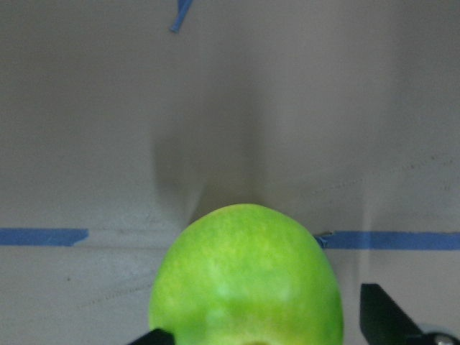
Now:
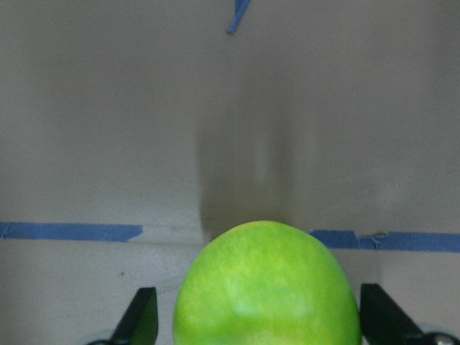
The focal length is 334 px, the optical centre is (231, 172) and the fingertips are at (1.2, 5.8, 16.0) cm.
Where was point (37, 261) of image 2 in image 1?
out of view
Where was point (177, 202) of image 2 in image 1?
[124, 204]
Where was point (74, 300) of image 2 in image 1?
[17, 307]
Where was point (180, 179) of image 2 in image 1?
[128, 180]
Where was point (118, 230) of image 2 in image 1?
[62, 234]
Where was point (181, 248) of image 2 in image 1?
[129, 252]
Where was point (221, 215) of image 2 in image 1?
[171, 217]
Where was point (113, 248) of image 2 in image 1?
[57, 253]
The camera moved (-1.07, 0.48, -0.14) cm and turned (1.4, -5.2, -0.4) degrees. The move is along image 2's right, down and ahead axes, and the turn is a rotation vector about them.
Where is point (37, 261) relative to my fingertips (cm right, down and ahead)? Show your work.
In image 1: out of view, so can't triangulate
Depth ≈ 19.4 cm
Right of the camera = (x - centre x) × depth / focal length = (37 - 231) × 19.4 / 334 = -11.3 cm
Down from the camera = (y - centre y) × depth / focal length = (261 - 172) × 19.4 / 334 = 5.2 cm
Offset = (right, down, depth) - fingertips = (-11.3, 5.2, 19.4) - (1.2, 5.8, 16.0) = (-12.5, -0.6, 3.4) cm
Is that point where the fingertips would close? no
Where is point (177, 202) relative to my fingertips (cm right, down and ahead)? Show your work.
In image 1: (124, 204)
Lens distortion: small
With the camera's turn undone = (124, 204) rotated by (-1.4, 5.2, 0.4) degrees = (156, 211)
Shift in x = 156 - 177 = -21 px
Pixels from centre = 156 - 231 = -75 px
Depth = (focal length × move right - pixels from centre × move ahead) / shift = (334 × (-1.07) - (-75) × (-0.14)) / (-21) = (-357.38 - 10.5) / (-21) = -367.88 / (-21) = 17.5 cm
Right of the camera = (x - centre x) × depth / focal length = (177 - 231) × 17.5 / 334 = -2.8 cm
Down from the camera = (y - centre y) × depth / focal length = (202 - 172) × 17.5 / 334 = 1.6 cm
Offset = (right, down, depth) - fingertips = (-2.8, 1.6, 17.5) - (1.2, 5.8, 16.0) = (-4.0, -4.2, 1.5) cm
Is that point where the fingertips would close? no
